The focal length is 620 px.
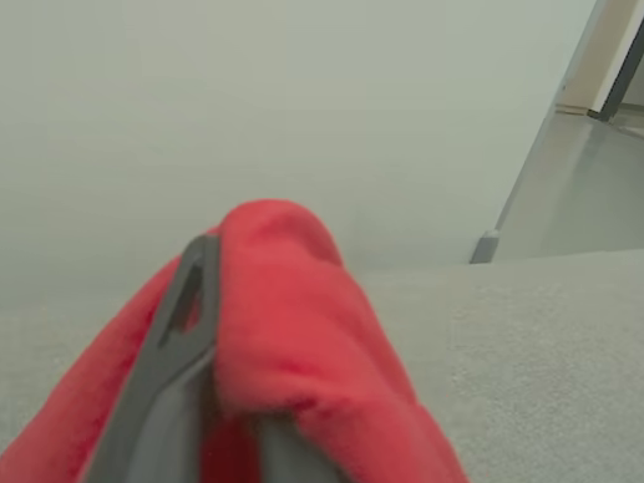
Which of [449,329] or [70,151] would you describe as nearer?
[449,329]

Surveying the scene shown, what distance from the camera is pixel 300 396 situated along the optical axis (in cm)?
7.4

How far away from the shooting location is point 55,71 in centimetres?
52.6

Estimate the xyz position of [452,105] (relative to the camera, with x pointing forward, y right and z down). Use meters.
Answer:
(0.881, 0.176, -0.189)

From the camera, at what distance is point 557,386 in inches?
17.67

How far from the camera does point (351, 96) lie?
0.761m

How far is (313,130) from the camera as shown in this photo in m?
0.751

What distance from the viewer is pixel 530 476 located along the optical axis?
0.356 m

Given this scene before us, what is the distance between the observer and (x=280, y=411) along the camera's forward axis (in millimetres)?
75

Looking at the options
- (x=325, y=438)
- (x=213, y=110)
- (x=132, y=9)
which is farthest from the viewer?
(x=213, y=110)

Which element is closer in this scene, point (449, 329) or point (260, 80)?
point (449, 329)

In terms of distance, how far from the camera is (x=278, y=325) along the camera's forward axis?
8.4cm

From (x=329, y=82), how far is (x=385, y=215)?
25.4 cm

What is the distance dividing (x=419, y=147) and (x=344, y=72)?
7.71 inches

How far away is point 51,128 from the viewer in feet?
1.810

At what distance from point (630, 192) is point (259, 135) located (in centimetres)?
264.5

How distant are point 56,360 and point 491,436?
0.814 feet

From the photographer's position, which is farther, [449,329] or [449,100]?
[449,100]

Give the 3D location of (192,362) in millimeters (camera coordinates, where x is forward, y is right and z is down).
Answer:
(80, -17, 16)

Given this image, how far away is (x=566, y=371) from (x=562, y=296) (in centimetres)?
13.3

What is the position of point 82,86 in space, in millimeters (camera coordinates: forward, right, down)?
(550, -228, -149)

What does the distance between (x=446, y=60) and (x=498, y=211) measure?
338 mm

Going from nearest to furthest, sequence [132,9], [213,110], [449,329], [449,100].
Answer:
[449,329], [132,9], [213,110], [449,100]
